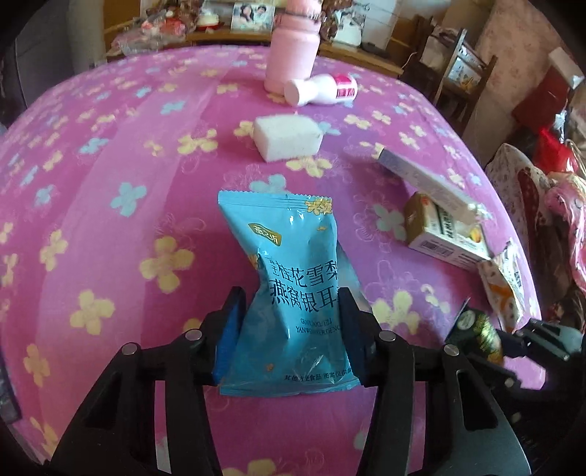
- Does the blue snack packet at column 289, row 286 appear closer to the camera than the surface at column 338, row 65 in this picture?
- yes
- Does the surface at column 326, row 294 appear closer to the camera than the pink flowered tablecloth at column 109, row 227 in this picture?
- yes
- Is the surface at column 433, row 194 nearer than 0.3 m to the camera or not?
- yes
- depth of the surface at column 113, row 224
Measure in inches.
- ~5.6 in
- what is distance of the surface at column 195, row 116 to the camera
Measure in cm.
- ~23.1 cm
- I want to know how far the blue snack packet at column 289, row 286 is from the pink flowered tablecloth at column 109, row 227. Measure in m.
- ~0.154 m
